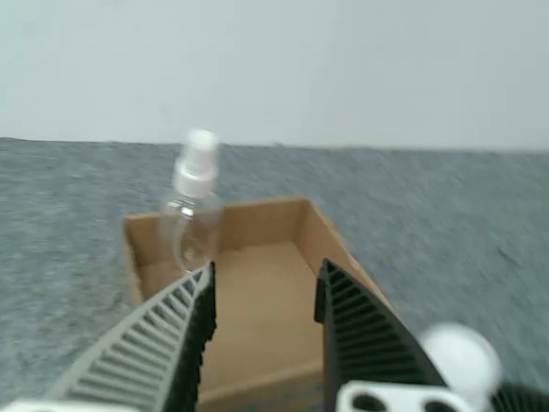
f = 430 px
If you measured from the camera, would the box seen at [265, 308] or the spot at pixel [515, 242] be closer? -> The box seen at [265, 308]
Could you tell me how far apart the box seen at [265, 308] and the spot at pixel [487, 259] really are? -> About 25.9 cm
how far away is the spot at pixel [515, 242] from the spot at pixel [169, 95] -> About 42.6 cm
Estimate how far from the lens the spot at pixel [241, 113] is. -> About 50.9 cm
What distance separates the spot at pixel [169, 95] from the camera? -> About 47.6 cm
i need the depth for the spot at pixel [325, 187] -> About 50.4 cm
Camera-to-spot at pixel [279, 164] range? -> About 52.4 cm
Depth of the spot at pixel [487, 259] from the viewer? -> About 45.7 cm
